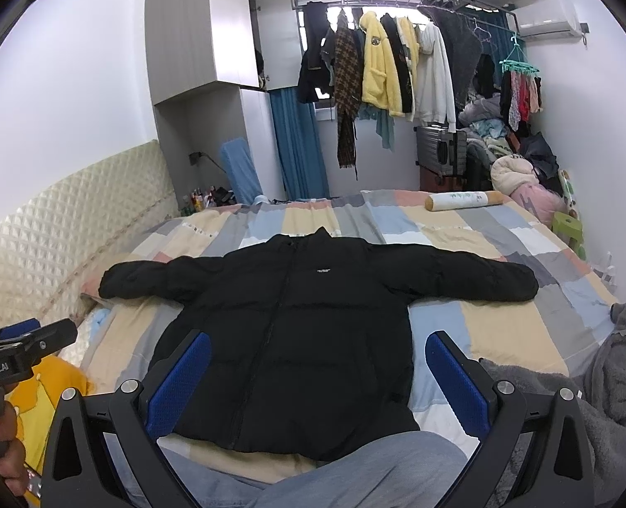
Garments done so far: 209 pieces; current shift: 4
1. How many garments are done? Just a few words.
209 pieces
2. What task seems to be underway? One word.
Folding
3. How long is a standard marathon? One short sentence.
A standard marathon is about 42.2 kilometres long.
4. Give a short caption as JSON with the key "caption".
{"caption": "A black jacket spread out on a patchwork-patterned bed in a small bedroom"}
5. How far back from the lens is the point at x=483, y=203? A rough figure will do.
94 centimeters or so.
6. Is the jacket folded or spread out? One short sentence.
The jacket is spread out flat with its sleeves extended.
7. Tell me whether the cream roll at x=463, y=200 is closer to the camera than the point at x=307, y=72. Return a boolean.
true
